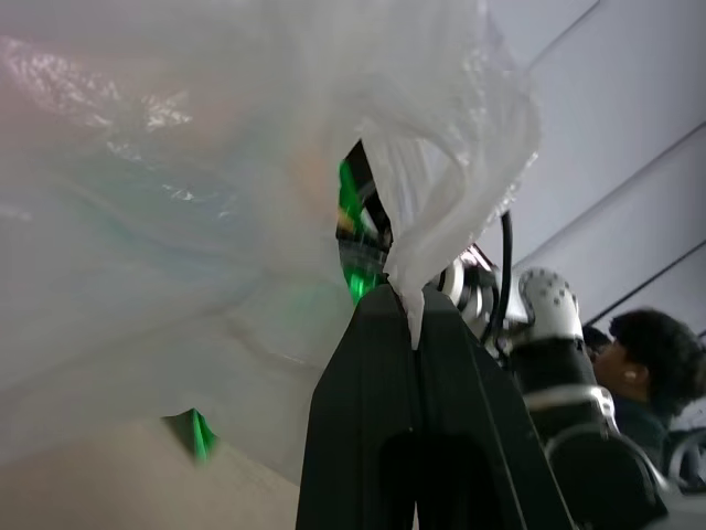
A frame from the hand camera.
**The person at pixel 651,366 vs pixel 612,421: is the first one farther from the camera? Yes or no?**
yes

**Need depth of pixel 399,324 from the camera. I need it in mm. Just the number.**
73

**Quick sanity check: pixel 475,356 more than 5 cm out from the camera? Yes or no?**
yes

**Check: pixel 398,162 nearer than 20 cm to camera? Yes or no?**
yes

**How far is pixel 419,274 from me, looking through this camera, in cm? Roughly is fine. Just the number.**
8

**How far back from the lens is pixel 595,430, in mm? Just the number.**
236

